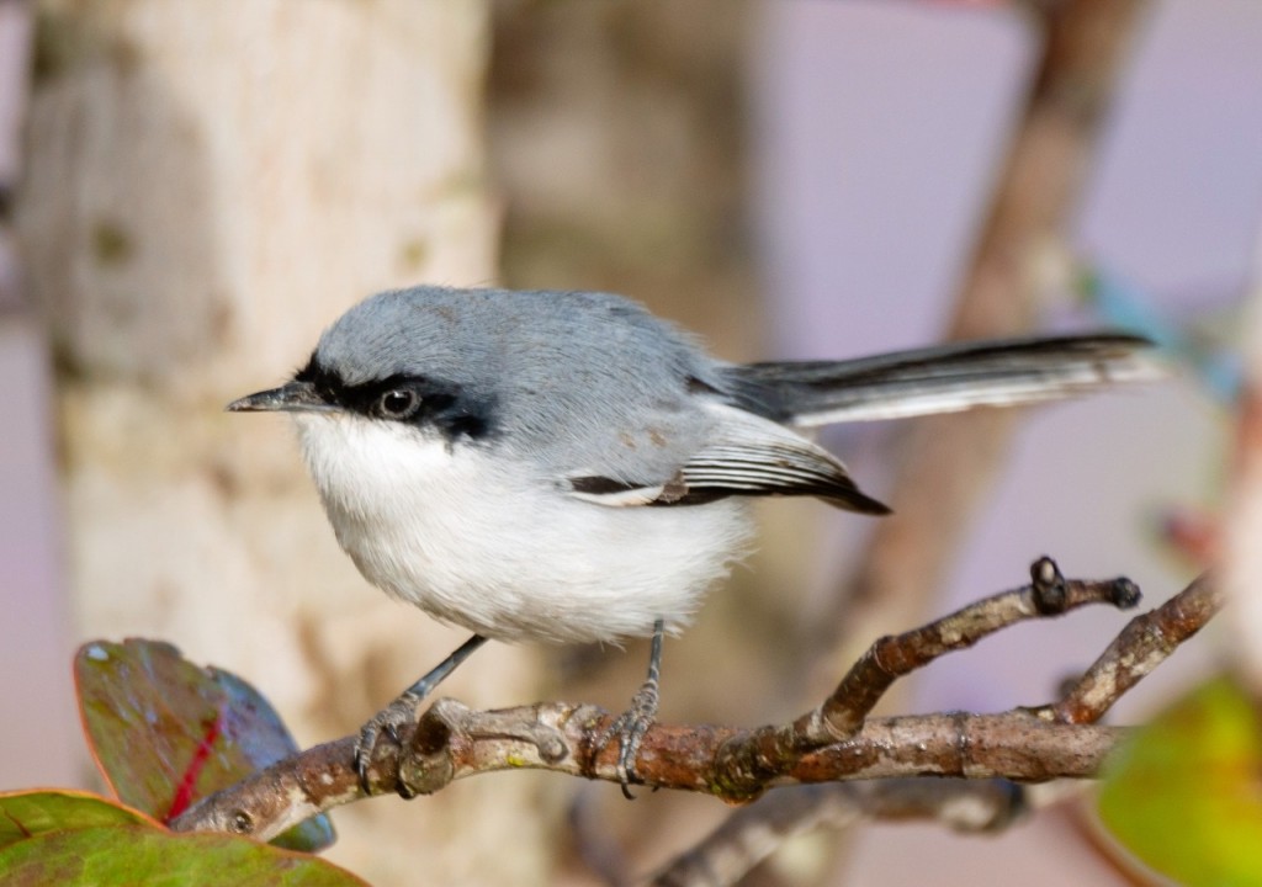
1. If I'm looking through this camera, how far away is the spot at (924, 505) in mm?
357 mm
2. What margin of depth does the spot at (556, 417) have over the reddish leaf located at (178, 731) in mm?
50 mm
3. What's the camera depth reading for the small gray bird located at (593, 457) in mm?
255 mm
